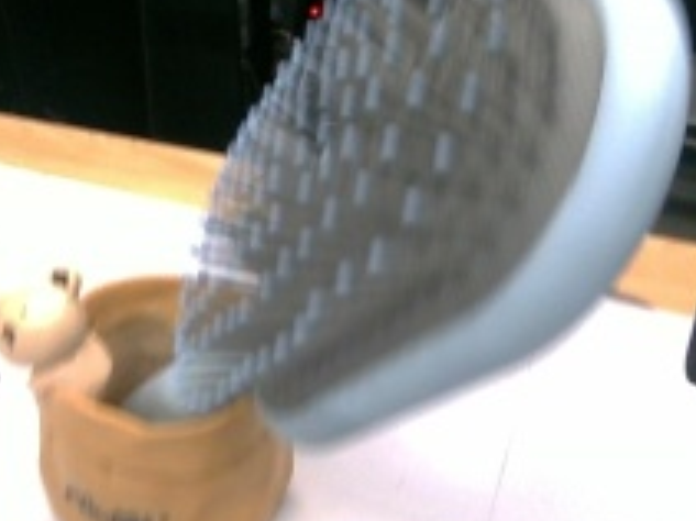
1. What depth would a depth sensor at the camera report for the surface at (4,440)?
about 10.8 inches
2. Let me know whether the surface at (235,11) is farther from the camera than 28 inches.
yes
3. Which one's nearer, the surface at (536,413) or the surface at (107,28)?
the surface at (536,413)
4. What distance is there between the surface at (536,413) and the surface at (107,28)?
about 51.8 inches
